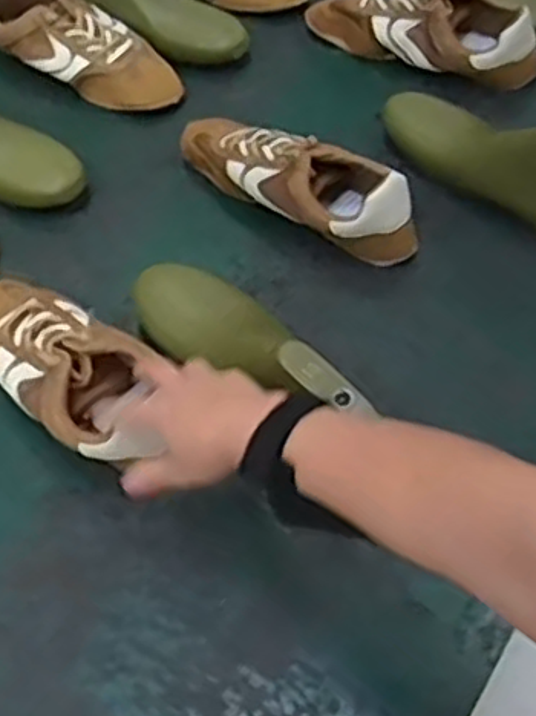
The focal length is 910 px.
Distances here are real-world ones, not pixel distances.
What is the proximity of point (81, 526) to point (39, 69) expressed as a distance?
52.7 cm

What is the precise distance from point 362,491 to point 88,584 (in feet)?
0.97

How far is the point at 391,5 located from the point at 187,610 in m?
0.66

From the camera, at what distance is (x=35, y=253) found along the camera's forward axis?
0.87 meters

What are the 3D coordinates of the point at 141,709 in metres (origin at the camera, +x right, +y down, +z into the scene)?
(-0.084, 0.233, 0.637)

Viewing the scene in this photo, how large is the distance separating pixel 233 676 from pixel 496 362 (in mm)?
335

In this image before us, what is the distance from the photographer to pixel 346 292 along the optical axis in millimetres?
812

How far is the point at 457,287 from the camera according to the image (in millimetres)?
816

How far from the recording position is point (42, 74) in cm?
99.1

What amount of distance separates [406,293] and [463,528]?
401 mm

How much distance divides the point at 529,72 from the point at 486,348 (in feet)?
1.20

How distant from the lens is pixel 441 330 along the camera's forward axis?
2.596 feet

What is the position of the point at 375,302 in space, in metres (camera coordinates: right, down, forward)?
(0.096, -0.049, 0.806)

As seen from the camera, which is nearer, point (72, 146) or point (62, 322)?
point (62, 322)

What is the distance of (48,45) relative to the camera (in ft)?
3.15

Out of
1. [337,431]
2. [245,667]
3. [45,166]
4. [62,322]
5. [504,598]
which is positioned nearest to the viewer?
[504,598]

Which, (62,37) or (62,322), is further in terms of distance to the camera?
(62,37)

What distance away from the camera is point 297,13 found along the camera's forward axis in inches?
40.51

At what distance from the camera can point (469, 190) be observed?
87.9cm

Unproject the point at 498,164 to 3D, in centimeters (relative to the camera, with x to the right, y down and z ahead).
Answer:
(21.5, -18.0, 82.9)

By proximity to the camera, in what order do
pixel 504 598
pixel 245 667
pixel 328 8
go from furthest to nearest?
pixel 328 8 → pixel 245 667 → pixel 504 598

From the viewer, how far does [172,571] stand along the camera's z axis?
69.9 centimetres
